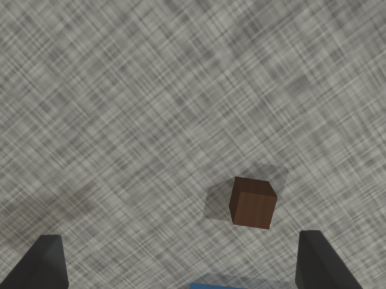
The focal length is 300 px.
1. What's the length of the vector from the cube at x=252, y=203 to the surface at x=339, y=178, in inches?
They're about 3.1 in apart.
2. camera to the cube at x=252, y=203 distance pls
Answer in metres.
It's 0.215 m away.
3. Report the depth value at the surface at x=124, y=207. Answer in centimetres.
I'd estimate 24.5 cm.
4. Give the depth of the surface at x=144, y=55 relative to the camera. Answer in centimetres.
That's 21.0 cm.
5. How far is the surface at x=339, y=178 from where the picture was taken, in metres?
About 0.239 m.
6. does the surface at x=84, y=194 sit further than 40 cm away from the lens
no
